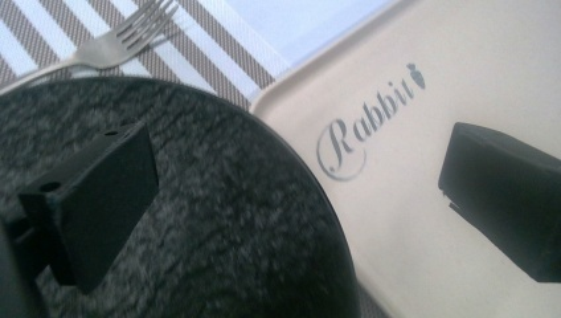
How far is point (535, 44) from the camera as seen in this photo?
0.706 ft

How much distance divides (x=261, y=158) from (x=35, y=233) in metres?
0.093

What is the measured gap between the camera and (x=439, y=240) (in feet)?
0.509

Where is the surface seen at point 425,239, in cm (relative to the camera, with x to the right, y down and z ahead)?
(7.8, 4.3, 15.5)

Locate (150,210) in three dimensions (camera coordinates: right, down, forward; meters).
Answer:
(-0.060, 0.023, 0.132)

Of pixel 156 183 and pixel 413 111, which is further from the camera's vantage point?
pixel 413 111

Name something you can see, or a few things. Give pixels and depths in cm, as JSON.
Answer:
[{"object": "tray", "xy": [396, 199], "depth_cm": 16.0}, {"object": "striped placemat", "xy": [217, 45], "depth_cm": 18.1}, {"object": "fork", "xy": [113, 40], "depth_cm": 17.1}]

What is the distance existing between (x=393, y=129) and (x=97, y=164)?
159 mm

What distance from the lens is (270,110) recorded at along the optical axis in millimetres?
166

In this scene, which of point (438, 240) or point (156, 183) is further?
point (438, 240)

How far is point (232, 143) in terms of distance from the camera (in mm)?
140

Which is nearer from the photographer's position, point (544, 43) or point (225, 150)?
point (225, 150)

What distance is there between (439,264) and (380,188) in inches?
1.93

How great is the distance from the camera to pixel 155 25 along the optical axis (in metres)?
0.179

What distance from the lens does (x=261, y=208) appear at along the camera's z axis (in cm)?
13.4

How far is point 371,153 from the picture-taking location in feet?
0.552

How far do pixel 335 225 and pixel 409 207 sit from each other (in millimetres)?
57

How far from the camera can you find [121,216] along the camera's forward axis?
0.231ft
